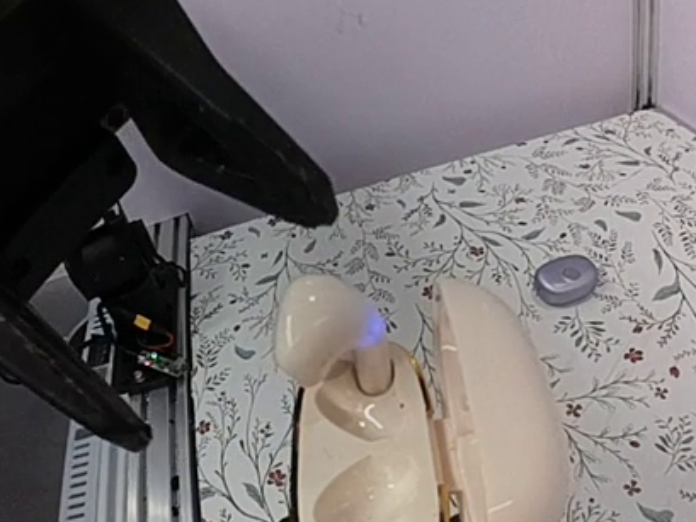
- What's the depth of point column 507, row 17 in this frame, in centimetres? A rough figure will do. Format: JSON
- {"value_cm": 72}
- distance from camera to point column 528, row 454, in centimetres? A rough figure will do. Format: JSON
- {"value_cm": 7}
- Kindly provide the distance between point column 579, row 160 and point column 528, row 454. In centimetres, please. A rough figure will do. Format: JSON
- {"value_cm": 71}
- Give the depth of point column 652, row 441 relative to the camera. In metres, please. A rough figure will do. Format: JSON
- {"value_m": 0.38}
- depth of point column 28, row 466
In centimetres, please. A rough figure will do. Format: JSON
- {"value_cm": 48}
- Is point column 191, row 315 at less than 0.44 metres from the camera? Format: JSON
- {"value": false}
